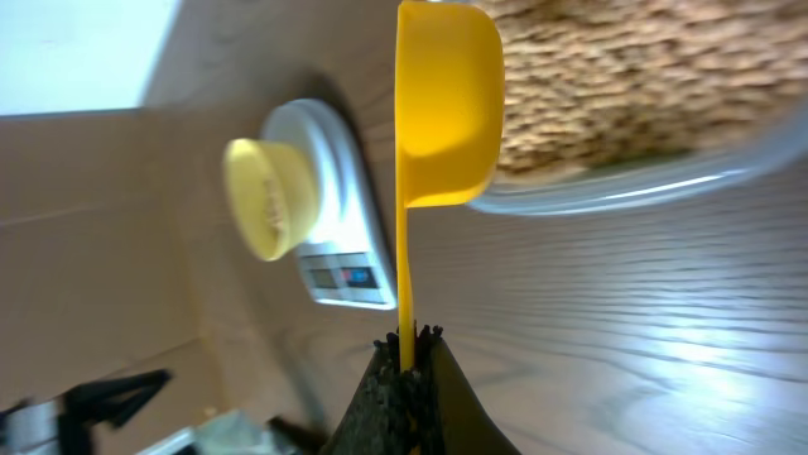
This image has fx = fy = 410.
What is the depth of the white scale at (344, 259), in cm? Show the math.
Physical size ≈ 21.5 cm
Edge pixels: (298, 101), (357, 306)
Size in the image = √((357 - 298)² + (306 - 101)²) = 213 px
Distance from the camera = focal length · physical size / size in the image = 410 · 21.5 / 213 = 41.4 cm
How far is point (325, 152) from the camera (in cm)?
36.6
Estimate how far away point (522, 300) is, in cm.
29.3
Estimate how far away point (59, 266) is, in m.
0.895
